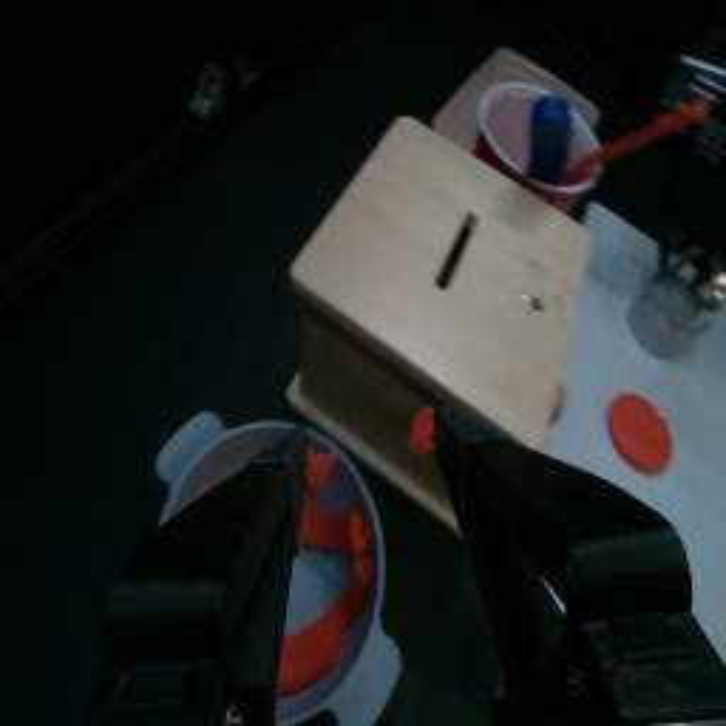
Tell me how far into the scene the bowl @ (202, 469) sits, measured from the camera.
32.6cm
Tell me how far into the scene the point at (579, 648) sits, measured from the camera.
7.2cm
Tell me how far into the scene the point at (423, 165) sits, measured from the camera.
34.6cm
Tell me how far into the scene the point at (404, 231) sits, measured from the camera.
31.2cm
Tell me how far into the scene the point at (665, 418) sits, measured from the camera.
40.8cm
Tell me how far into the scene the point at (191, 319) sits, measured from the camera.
41.9cm
